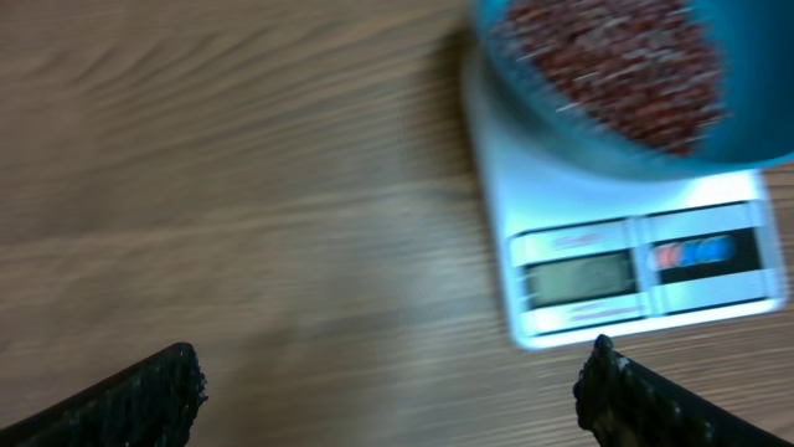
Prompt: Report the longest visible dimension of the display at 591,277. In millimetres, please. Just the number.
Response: 58

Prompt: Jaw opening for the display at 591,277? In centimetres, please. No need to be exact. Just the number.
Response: 2

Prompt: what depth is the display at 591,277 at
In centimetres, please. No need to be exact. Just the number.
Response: 22

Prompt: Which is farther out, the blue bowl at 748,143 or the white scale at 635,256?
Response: white scale

